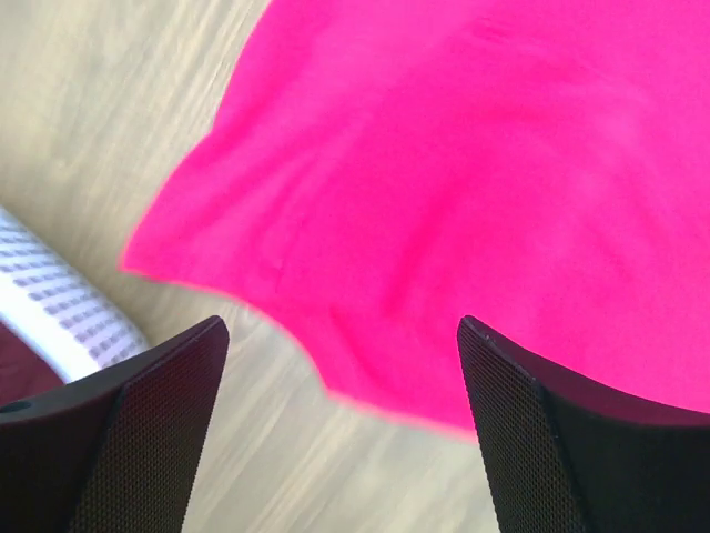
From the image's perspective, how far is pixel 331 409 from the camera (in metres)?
0.32

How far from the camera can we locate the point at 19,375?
30.2 cm

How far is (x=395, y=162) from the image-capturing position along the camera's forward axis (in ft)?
0.91

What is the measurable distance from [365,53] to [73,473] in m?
0.26

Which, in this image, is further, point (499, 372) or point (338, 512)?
point (338, 512)

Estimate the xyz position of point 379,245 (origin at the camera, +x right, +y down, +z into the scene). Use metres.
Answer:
(0.014, -0.018, 0.285)

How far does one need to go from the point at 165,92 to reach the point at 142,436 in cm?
25.5

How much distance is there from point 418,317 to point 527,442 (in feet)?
0.65

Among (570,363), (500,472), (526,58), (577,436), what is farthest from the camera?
(570,363)

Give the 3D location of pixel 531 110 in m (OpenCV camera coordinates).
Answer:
(0.107, -0.099, 0.265)

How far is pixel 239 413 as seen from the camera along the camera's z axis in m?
0.32

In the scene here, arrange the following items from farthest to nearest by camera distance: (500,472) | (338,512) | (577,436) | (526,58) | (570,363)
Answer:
(338,512)
(570,363)
(526,58)
(500,472)
(577,436)

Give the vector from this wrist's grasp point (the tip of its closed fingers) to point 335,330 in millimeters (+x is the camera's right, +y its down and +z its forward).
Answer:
(-10, 23, 148)

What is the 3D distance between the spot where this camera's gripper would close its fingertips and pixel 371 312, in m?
0.14

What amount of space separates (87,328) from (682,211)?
376 mm

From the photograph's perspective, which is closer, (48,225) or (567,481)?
(567,481)

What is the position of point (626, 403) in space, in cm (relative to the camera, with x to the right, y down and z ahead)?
(4.7, 2.3, 7.5)

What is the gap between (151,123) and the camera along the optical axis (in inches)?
11.24

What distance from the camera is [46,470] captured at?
0.212ft

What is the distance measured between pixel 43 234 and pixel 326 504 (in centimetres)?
28.8

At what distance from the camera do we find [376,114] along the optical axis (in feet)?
0.90

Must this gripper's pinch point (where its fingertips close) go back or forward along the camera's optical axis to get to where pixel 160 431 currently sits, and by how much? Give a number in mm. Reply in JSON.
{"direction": "back", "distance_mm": 49}

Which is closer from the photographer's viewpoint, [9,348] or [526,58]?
[526,58]

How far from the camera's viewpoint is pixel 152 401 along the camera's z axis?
0.319 feet

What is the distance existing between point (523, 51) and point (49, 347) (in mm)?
314

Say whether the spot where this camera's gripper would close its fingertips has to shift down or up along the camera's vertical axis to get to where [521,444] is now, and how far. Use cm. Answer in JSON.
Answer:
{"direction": "down", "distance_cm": 2.1}

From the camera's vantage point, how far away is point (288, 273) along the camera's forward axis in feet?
0.97
